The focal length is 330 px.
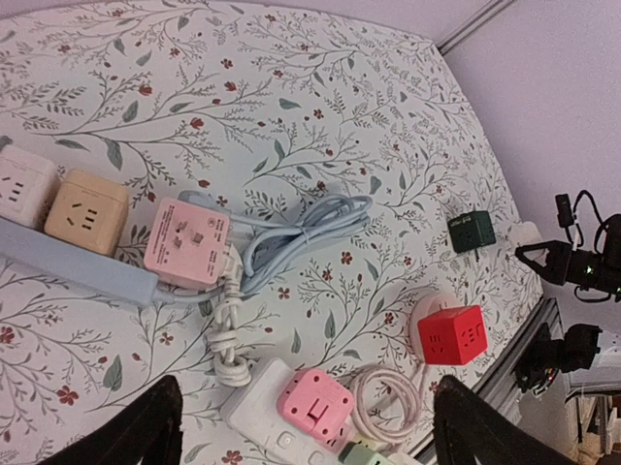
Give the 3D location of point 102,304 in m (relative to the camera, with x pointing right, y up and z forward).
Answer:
(-0.181, -0.068, 0.249)

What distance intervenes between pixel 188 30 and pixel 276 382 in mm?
438

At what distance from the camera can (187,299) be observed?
0.871 ft

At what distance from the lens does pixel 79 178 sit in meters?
0.216

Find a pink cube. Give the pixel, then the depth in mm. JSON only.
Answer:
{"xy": [314, 405], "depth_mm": 270}

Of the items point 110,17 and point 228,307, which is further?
point 110,17

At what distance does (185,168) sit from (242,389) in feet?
0.739

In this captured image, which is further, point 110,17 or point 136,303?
point 110,17

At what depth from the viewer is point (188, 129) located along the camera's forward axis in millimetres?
338

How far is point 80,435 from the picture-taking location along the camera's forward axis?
0.660 ft

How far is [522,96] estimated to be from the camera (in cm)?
64.8

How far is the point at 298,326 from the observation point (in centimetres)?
33.6

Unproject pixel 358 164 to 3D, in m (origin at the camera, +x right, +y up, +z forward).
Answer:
(0.071, 0.088, 0.448)

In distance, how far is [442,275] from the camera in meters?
0.471

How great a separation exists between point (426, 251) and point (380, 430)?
265 mm

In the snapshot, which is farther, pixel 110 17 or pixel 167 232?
pixel 110 17

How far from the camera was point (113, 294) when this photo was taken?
0.219 meters

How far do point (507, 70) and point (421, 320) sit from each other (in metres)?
0.680
